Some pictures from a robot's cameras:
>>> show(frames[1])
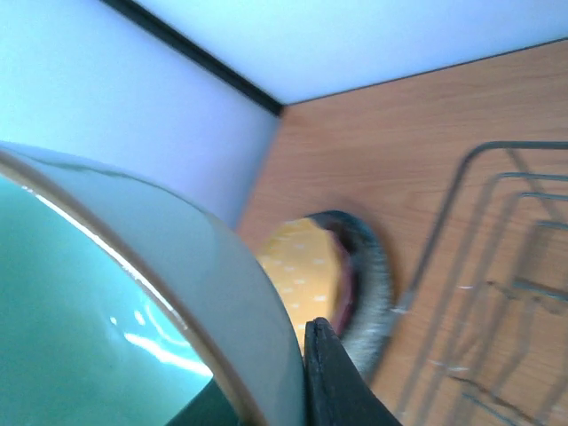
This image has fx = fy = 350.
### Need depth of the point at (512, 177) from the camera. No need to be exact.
approximately 35 cm

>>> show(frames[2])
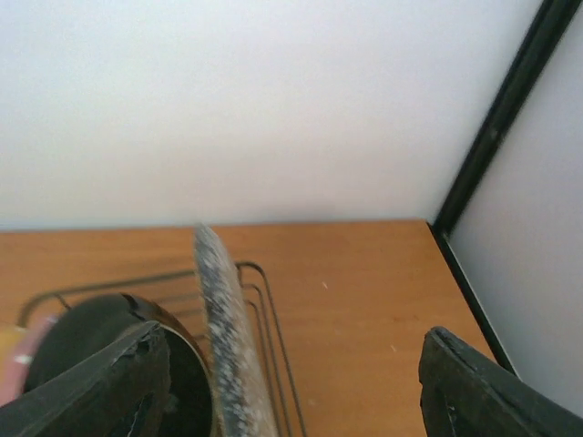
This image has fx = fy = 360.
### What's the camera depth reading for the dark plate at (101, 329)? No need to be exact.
approximately 31 cm

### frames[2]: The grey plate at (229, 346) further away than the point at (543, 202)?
no

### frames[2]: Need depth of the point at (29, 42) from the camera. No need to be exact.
approximately 40 cm

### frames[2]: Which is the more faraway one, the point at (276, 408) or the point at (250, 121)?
the point at (250, 121)

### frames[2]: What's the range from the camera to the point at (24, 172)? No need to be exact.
approximately 52 cm

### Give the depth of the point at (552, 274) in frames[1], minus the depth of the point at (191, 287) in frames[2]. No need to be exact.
-23 cm

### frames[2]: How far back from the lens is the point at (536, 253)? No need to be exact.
approximately 47 cm

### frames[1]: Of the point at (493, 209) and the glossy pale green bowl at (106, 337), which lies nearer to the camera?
the glossy pale green bowl at (106, 337)

